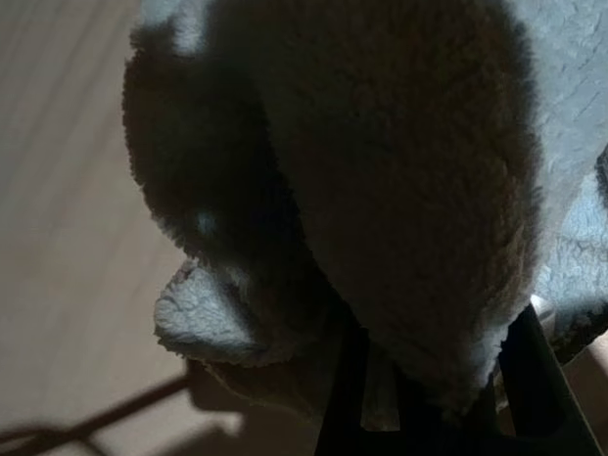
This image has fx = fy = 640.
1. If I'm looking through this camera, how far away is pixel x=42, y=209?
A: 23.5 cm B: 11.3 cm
A
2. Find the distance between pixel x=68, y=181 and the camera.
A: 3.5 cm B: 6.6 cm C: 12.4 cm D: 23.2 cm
D
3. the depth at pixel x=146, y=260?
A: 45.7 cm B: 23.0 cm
B
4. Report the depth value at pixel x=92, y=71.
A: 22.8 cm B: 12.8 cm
A
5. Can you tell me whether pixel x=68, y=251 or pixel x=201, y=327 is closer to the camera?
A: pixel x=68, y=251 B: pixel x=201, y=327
B
